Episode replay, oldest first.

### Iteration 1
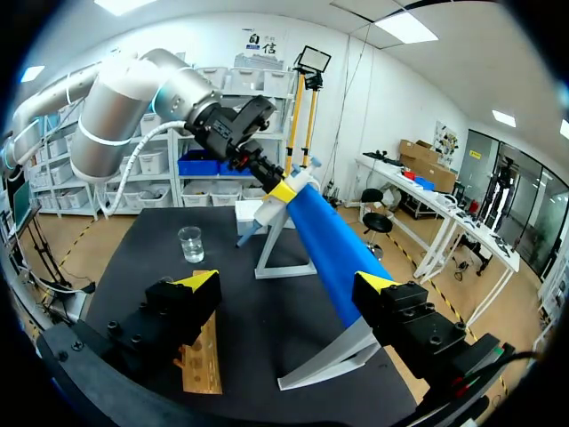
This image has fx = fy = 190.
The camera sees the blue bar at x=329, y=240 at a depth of 0.22 m.

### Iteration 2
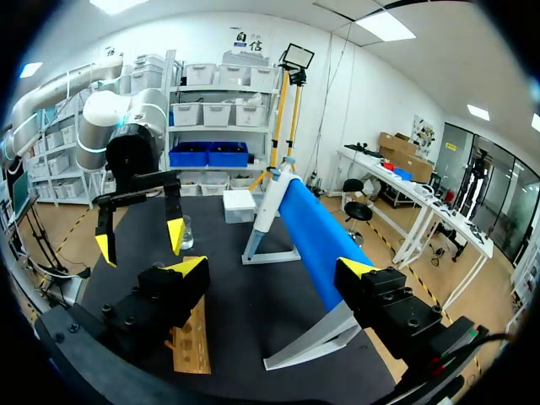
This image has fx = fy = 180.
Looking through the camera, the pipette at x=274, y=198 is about 0.30 m away.
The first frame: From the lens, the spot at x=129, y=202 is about 1.61 m away.
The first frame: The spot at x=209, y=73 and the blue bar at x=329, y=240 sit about 1.82 m from each other.

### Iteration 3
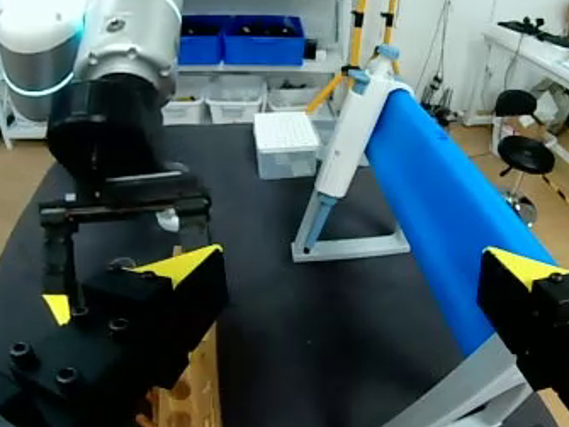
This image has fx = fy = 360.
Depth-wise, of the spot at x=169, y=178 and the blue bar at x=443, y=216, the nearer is the blue bar at x=443, y=216.

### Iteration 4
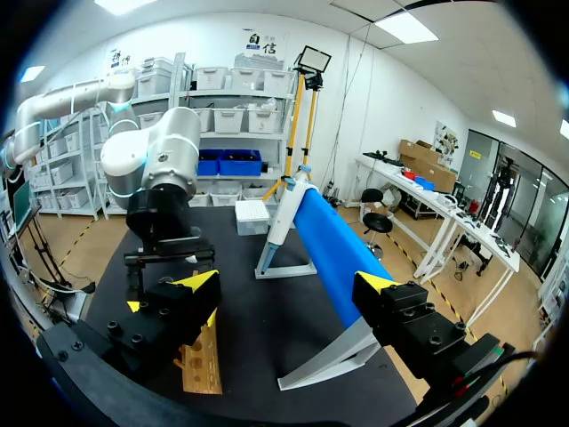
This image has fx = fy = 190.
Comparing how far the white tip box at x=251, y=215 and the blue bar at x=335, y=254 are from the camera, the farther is the white tip box.
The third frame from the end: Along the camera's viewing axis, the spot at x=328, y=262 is 0.17 m out.
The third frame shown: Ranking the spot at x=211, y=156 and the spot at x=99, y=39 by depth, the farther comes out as the spot at x=211, y=156.
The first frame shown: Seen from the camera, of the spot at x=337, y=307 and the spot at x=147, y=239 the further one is the spot at x=147, y=239.
